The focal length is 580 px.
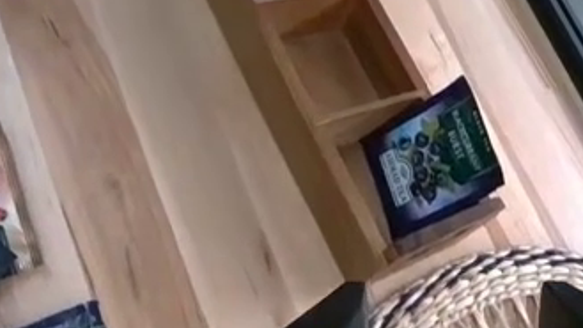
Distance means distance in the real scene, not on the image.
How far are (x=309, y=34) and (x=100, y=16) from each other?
11.7 cm

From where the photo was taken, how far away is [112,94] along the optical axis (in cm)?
33.4

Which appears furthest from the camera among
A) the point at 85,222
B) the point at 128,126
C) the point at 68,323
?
the point at 128,126

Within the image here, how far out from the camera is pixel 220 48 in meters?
0.363

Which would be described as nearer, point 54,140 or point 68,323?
point 68,323

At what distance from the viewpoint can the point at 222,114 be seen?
0.344 m

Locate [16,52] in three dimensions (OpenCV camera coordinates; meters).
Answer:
(-0.137, -0.056, 0.333)

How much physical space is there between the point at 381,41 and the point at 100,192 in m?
0.174

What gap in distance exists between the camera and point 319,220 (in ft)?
1.061

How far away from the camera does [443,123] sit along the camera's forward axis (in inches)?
12.09

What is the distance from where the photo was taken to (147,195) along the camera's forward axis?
1.028ft

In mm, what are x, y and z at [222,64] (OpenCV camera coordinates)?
(-38, -58, 359)

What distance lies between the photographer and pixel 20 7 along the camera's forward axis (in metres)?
0.344

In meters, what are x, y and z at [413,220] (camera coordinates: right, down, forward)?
(0.068, 0.031, 0.313)

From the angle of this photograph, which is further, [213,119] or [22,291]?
[213,119]

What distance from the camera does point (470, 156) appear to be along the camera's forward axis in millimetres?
293

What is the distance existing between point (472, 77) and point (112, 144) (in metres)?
0.241

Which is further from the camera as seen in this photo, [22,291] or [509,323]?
[509,323]

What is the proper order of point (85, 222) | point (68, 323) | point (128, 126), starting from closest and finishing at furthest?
1. point (68, 323)
2. point (85, 222)
3. point (128, 126)

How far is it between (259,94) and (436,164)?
11.0cm

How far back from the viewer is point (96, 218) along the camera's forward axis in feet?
0.993

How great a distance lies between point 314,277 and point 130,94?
14.0 cm

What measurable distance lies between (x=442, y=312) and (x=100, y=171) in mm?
196
